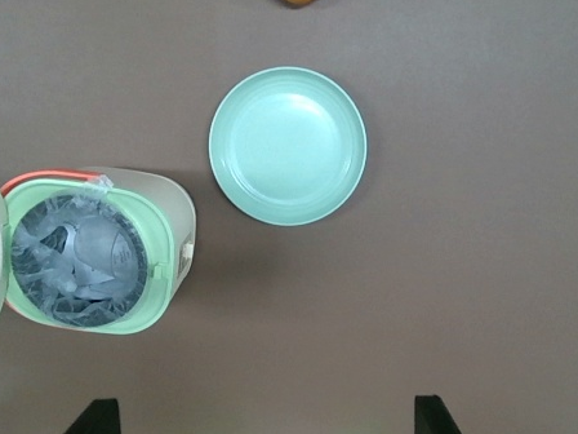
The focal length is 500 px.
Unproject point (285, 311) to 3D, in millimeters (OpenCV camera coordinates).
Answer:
(-4, 134, 704)

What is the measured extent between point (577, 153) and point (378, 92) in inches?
10.75

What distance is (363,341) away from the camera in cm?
70.9

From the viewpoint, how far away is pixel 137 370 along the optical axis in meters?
0.73

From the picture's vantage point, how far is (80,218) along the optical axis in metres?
0.50

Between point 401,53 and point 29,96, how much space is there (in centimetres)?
48.2

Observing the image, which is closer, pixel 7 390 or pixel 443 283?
pixel 443 283

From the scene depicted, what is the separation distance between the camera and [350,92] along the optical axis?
632 millimetres

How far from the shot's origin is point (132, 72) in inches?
25.17

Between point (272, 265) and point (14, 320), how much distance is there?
385mm

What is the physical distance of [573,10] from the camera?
0.60m

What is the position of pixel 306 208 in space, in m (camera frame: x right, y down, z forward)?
(0.023, -0.011, 0.655)

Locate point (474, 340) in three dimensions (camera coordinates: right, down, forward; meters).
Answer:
(0.265, 0.177, 0.700)

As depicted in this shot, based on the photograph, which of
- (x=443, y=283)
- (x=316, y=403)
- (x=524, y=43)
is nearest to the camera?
(x=524, y=43)

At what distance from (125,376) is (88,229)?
1.084ft

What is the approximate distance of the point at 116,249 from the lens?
506 mm

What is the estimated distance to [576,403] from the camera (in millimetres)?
716

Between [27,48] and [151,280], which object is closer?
[151,280]

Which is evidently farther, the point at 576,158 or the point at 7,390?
the point at 7,390

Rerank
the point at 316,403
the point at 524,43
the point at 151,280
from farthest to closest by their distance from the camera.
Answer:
the point at 316,403 > the point at 524,43 > the point at 151,280

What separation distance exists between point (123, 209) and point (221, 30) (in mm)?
273

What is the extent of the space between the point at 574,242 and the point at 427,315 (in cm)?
22.3

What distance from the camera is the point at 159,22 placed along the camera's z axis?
62.4 centimetres
